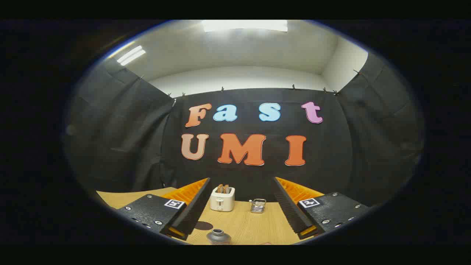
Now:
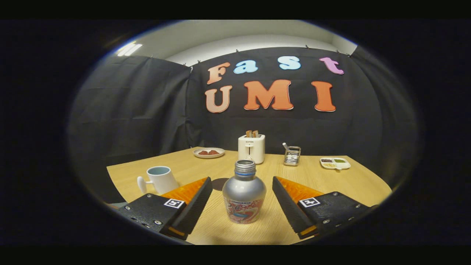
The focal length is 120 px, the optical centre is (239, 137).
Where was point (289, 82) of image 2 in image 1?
[264, 137]
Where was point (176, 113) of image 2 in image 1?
[152, 150]
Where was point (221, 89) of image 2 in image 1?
[198, 136]
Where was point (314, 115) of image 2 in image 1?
[283, 169]
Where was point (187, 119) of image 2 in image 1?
[162, 159]
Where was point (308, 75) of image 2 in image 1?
[285, 127]
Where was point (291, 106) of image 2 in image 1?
[262, 163]
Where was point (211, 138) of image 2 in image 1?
[183, 181]
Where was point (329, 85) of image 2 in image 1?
[304, 139]
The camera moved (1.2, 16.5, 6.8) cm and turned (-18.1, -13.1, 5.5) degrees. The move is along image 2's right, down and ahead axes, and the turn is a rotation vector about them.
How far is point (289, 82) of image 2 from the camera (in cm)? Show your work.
Match in image 1: (264, 137)
Lens distortion: too large to triangulate
Depth ≈ 79.9 cm
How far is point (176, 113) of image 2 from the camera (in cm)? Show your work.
Match in image 1: (152, 150)
Lens distortion: too large to triangulate
Depth ≈ 108.3 cm
